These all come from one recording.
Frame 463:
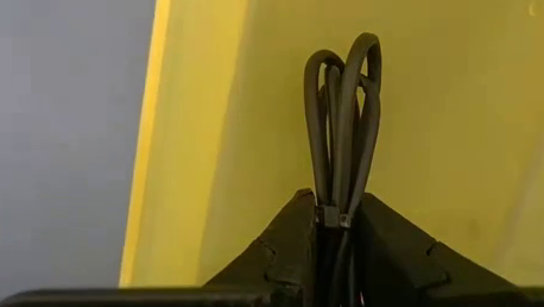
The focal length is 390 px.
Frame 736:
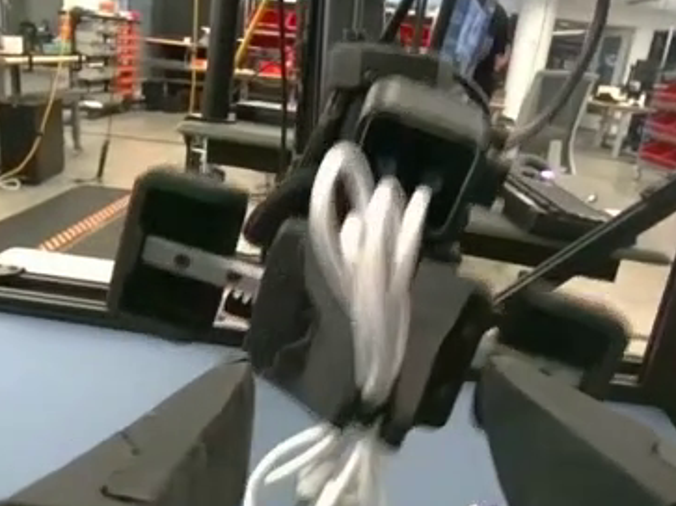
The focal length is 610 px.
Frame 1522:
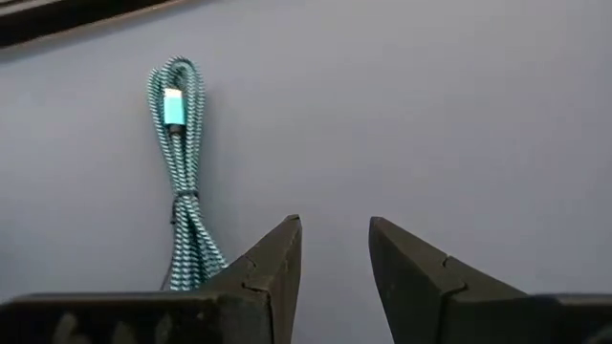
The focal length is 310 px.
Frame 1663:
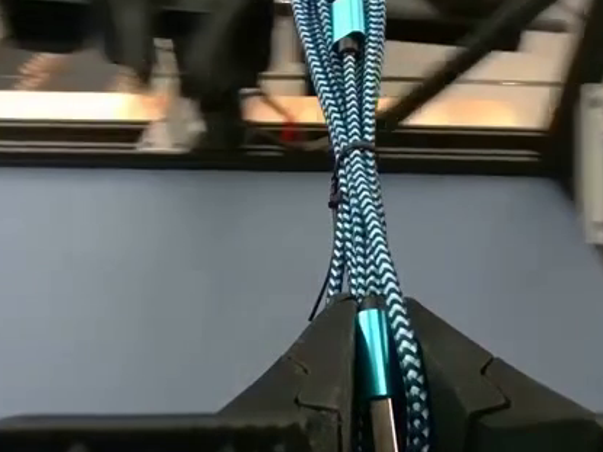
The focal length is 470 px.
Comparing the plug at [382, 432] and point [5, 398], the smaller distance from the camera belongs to the plug at [382, 432].
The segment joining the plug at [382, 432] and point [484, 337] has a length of 29.6 cm.
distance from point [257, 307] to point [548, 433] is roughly 33.9 cm
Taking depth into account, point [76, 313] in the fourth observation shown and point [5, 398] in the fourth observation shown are 7.5 cm apart.
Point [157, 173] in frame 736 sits 21.6 cm from the camera.
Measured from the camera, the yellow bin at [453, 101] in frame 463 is 12.8 cm away.
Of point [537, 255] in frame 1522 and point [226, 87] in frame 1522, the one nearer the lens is point [537, 255] in frame 1522.
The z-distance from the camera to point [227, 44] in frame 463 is 12.2 cm.
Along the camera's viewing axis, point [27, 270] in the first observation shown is 15.2 cm out.
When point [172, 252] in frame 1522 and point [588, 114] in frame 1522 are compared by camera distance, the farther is point [588, 114] in frame 1522.
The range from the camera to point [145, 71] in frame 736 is 475.7 cm.
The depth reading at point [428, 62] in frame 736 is 26.0 cm.
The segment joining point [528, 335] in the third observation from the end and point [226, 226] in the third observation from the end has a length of 12.2 cm.
